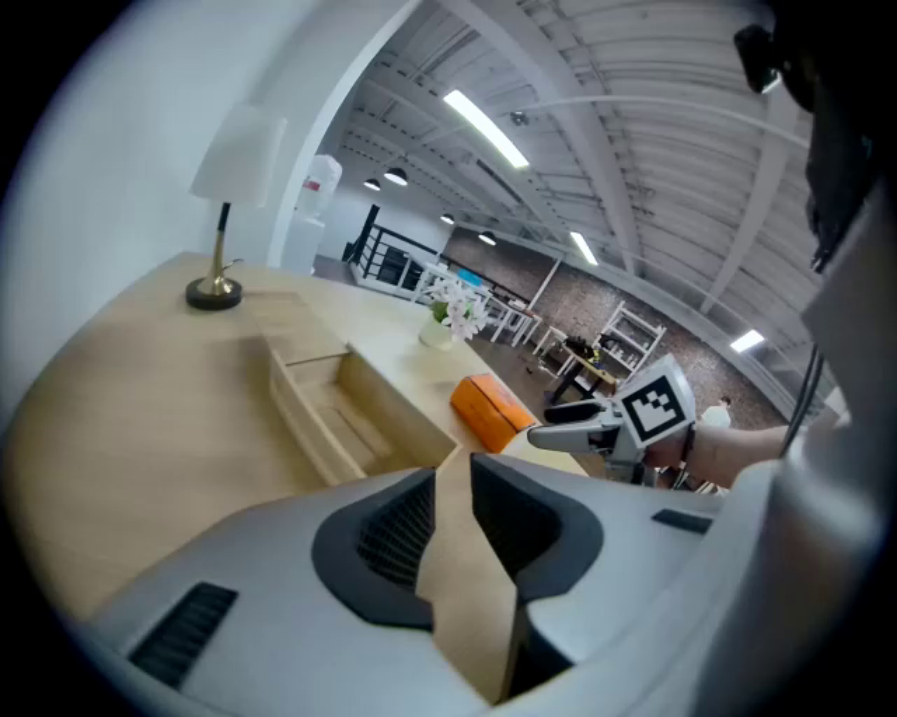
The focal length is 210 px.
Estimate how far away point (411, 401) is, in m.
0.261
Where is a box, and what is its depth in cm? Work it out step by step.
Position in the image: (487, 406)
Edge pixels: (467, 378), (514, 437)
Size in pixels = sqrt((514 - 467)^2 + (437 - 378)^2) = 75 px
Real size ≈ 14.0 cm
Depth = focal length * real size / size in pixels = 210 * 14.0 / 75 = 39.2 cm
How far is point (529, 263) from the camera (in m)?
4.949
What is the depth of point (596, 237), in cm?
334.8
